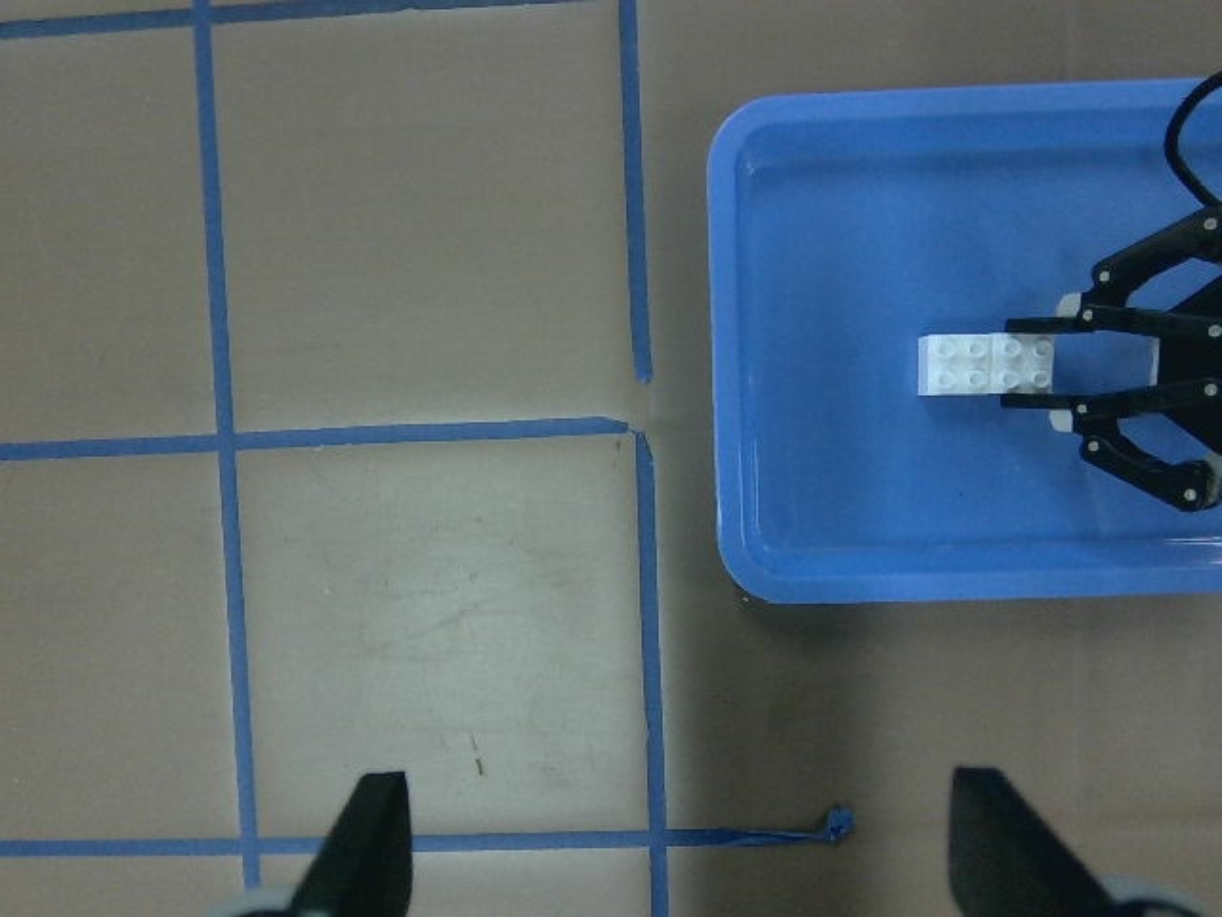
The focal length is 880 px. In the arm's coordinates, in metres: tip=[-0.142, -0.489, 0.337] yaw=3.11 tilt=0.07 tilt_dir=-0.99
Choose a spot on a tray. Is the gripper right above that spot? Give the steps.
Tray: pixel (881, 220)
Spot straight below the gripper: (664, 534)
Gap right in the image ≈ 0.121 m
Gap up in the image ≈ 0.175 m
Image right, in the arm's axes = (cos(yaw), sin(yaw)) = (cos(3.11), sin(3.11)) = (-1.000, 0.032)
Image up, in the arm's axes = (-sin(yaw), cos(yaw)) = (-0.032, -1.000)
Move = gap right · image right + gap up · image up = 0.121 · (-1.000, 0.032) + 0.175 · (-0.032, -1.000) = (-0.127, -0.171) m
Goal = tip + move = (-0.142, -0.489) + (-0.127, -0.171) = (-0.269, -0.660) m
Distance to move = √((-0.127)² + (-0.171)²) = 0.213 m
Lined up (within 0.02 m)? 0.213 ≥ 0.02, so no
